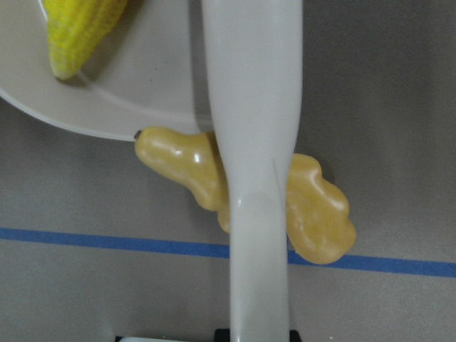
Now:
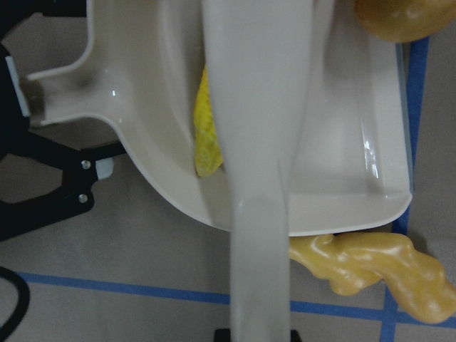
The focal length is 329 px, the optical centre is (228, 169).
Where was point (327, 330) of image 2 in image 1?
[214, 275]
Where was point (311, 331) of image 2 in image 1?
[198, 277]
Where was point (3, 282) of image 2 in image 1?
out of view
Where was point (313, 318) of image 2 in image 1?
[198, 260]
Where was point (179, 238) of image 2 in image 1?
[50, 168]
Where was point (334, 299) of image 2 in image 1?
[220, 236]
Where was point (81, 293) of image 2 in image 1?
out of view
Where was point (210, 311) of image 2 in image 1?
[89, 257]
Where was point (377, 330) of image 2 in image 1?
hidden
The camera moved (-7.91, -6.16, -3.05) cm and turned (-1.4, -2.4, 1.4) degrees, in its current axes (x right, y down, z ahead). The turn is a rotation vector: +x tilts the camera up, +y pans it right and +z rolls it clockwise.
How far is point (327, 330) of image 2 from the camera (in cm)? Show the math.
In image 1: (214, 275)
Lens distortion: small
With the camera's turn undone = (214, 275) rotated by (1.4, 2.4, -1.4) degrees = (230, 266)
Parallax in x = 230 - 327 = -97 px
Pixels from centre = 230 - 228 = 2 px
Depth = (focal length × move right - pixels from centre × move ahead) / parallax = (329 × (-7.91) - 2 × (-3.05)) / (-97) = (-2602.39 - (-6.1)) / (-97) = -2596.29 / (-97) = 26.8 cm
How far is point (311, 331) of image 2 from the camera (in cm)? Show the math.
In image 1: (198, 277)
Lens distortion: small
With the camera's turn undone = (198, 277) rotated by (1.4, 2.4, -1.4) degrees = (215, 268)
Parallax in x = 215 - 311 = -96 px
Pixels from centre = 215 - 228 = -13 px
Depth = (focal length × move right - pixels from centre × move ahead) / parallax = (329 × (-7.91) - (-13) × (-3.05)) / (-96) = (-2602.39 - 39.65) / (-96) = -2642.04 / (-96) = 27.5 cm
